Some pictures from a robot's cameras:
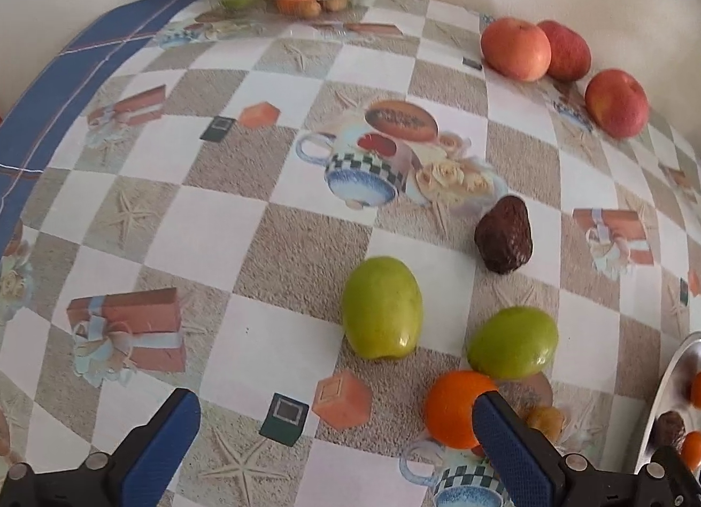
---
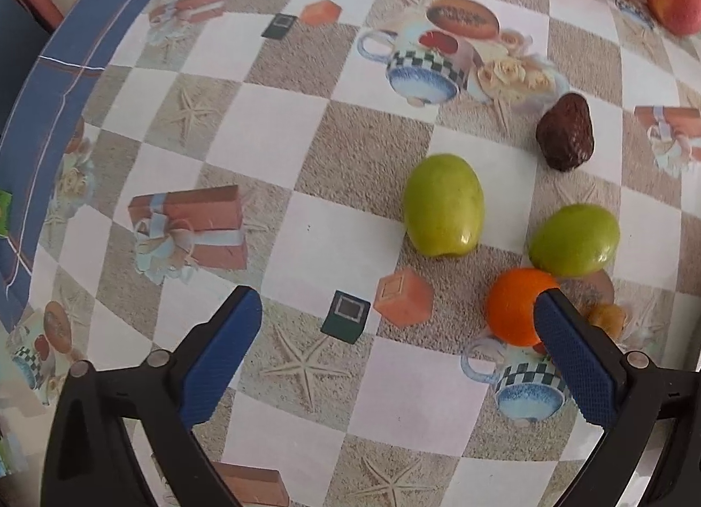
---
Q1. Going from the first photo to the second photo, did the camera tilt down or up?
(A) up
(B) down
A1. B

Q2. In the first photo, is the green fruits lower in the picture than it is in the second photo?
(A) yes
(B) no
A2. A

